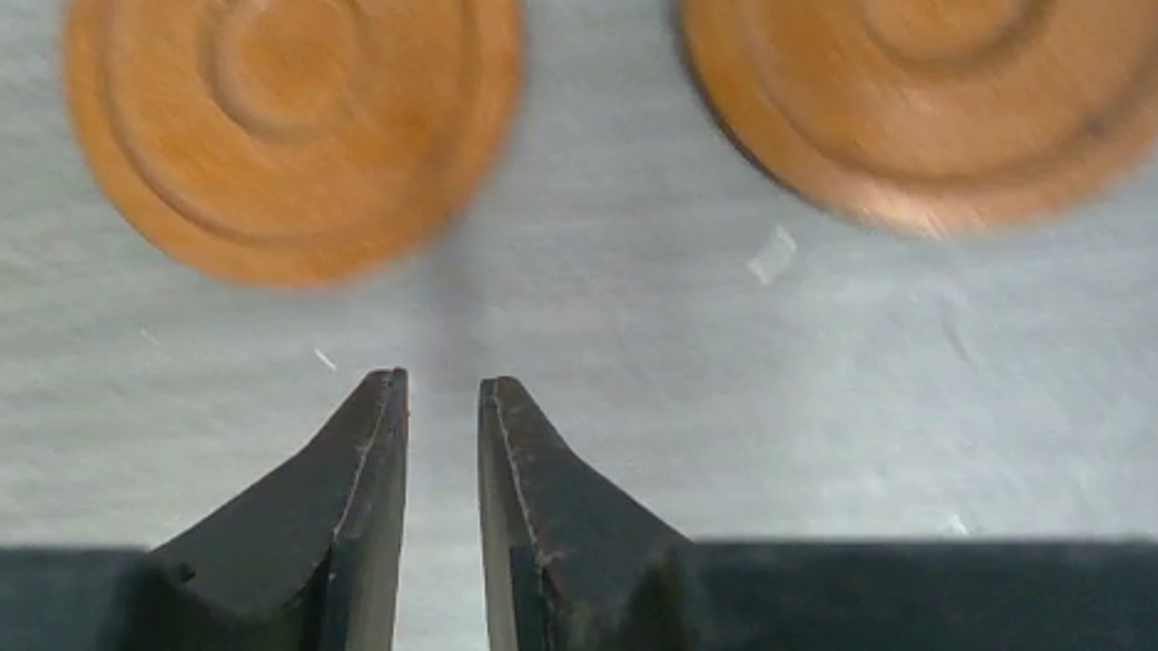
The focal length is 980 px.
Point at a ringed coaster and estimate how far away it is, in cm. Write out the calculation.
Pixel: (295, 25)
Edges: (65, 44), (520, 44)
Apparent span = 520 − 65 = 455 px
True span ≈ 10.8 cm
Depth = focal length × true span ÷ apparent span = 980 × 10.8 ÷ 455 = 23.3 cm
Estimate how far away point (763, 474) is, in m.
0.220
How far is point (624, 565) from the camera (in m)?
0.076
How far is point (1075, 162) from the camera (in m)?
0.197
